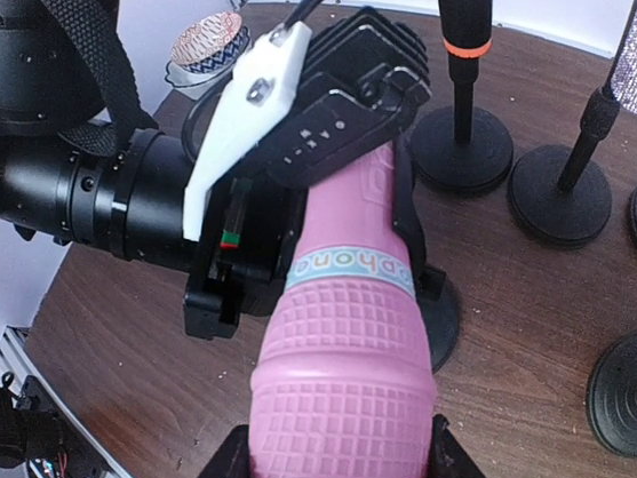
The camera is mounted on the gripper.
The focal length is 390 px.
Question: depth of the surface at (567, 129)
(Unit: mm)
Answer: Its depth is about 354 mm.

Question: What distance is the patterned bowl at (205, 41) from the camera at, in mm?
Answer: Approximately 522 mm.

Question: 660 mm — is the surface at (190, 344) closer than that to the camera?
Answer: yes

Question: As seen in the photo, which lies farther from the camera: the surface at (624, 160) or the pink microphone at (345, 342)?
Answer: The surface at (624, 160), I'd say.

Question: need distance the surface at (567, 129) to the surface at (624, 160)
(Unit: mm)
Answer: Looks like 74 mm.

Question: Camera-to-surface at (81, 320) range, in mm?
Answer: It's roughly 439 mm from the lens.

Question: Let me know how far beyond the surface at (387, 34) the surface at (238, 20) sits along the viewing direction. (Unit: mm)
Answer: Looks like 413 mm.

